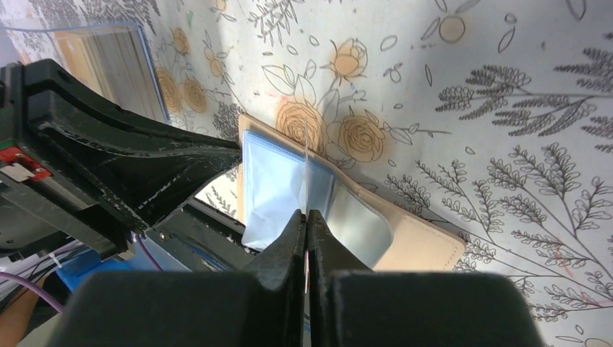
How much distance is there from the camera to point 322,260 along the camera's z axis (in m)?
0.086

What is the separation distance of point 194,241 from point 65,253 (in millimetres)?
568

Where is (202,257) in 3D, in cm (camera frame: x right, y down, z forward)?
(-13.3, 10.0, 38.5)

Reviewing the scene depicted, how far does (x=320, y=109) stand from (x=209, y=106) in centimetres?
10.5

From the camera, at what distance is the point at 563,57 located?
0.325 feet

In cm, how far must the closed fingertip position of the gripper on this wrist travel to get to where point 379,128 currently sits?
5.5

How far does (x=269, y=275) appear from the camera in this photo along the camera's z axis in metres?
0.074

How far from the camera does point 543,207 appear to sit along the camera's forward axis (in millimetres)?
122

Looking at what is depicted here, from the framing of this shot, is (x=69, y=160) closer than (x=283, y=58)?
Yes

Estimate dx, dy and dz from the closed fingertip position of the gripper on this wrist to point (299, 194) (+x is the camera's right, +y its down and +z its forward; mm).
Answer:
(-5, -7, 51)

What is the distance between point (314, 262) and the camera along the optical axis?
87 millimetres

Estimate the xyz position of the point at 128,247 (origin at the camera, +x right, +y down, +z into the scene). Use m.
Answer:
(-0.109, 0.042, 0.186)

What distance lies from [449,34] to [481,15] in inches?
0.46

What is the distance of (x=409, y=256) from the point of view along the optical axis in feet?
0.571

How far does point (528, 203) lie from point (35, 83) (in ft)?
0.730

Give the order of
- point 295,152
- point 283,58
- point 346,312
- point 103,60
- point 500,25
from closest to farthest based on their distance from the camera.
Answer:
1. point 346,312
2. point 500,25
3. point 283,58
4. point 295,152
5. point 103,60

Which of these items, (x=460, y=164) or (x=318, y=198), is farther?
(x=318, y=198)

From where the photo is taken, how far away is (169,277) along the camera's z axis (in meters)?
0.034

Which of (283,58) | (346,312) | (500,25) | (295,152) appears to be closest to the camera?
(346,312)

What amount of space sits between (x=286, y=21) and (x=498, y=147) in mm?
115

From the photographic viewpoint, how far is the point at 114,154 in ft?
0.542

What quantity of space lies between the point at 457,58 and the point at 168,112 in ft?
0.799

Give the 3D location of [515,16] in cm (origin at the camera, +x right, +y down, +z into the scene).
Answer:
(6.8, -5.3, 10.2)

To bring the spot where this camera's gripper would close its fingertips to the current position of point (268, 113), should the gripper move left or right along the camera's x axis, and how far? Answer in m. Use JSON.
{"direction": "left", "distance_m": 0.025}

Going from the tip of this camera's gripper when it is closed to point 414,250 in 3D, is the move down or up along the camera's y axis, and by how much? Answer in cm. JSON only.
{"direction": "down", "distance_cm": 2.2}

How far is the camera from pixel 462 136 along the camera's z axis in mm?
130

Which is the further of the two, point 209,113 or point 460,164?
point 209,113
